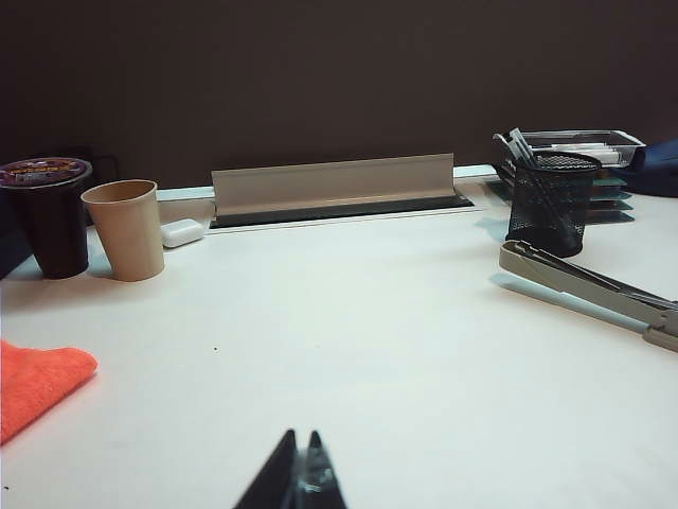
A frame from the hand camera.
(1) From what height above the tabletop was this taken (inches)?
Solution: 9.6 inches
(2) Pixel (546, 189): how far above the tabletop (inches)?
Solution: 2.9 inches
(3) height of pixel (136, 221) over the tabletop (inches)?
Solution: 2.7 inches
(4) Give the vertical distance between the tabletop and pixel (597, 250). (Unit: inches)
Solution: 0.0 inches
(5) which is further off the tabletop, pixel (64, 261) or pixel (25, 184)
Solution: pixel (25, 184)
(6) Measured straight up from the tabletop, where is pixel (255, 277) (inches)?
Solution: 0.0 inches
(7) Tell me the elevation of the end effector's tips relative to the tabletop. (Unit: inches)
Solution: 6.7 inches
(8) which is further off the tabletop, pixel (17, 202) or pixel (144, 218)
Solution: pixel (17, 202)
